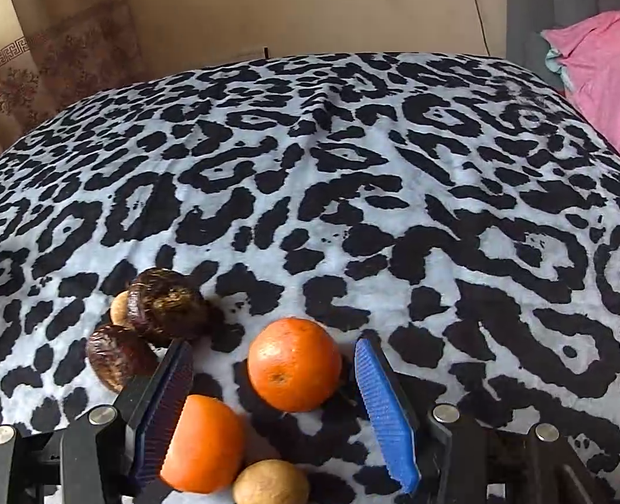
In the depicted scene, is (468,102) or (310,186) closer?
(310,186)

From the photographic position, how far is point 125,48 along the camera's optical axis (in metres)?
1.25

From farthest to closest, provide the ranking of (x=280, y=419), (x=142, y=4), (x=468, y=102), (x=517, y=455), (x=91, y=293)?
(x=142, y=4)
(x=468, y=102)
(x=91, y=293)
(x=280, y=419)
(x=517, y=455)

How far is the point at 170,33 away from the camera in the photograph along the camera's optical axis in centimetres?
130.6

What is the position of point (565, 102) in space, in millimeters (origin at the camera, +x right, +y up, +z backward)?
(294, 165, -307)

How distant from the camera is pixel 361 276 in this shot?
0.619 feet

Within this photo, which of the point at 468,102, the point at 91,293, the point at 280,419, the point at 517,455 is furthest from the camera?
the point at 468,102

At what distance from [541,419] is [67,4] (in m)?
1.50

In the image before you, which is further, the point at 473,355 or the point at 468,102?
the point at 468,102

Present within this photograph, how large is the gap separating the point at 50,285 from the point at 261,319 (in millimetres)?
157

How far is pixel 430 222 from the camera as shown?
8.21 inches

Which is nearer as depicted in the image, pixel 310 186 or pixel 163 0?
pixel 310 186

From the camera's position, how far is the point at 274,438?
0.14 meters

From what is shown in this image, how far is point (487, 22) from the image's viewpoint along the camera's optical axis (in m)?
1.19

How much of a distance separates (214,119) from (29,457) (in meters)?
0.32

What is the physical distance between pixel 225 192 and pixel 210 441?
0.557 ft

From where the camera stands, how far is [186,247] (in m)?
0.22

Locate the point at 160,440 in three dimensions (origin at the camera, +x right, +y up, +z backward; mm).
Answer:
(-36, -47, -76)

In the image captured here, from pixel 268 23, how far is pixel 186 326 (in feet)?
5.01

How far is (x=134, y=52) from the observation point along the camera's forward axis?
129.7 cm

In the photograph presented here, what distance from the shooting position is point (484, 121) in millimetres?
278

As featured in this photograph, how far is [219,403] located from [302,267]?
90mm

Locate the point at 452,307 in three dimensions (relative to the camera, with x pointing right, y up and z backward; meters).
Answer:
(0.072, -0.028, -0.171)
